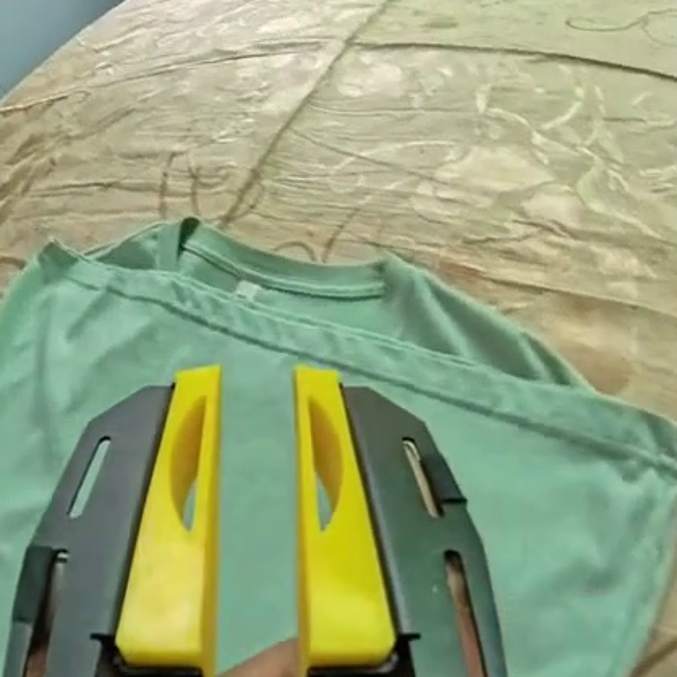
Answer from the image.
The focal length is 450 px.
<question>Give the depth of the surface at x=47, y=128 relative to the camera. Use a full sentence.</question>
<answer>The distance between the lens and the surface at x=47, y=128 is 29.2 inches.</answer>
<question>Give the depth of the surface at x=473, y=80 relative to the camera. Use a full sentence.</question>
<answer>The distance between the lens and the surface at x=473, y=80 is 19.3 inches.</answer>
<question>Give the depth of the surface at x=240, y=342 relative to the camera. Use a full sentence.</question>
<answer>The distance between the lens and the surface at x=240, y=342 is 13.6 inches.</answer>
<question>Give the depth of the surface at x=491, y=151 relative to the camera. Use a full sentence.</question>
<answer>The distance between the lens and the surface at x=491, y=151 is 16.4 inches.</answer>
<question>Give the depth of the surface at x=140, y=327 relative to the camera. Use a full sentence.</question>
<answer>The distance between the lens and the surface at x=140, y=327 is 14.4 inches.</answer>
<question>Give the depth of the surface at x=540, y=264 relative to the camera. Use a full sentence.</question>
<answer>The distance between the lens and the surface at x=540, y=264 is 13.3 inches.</answer>
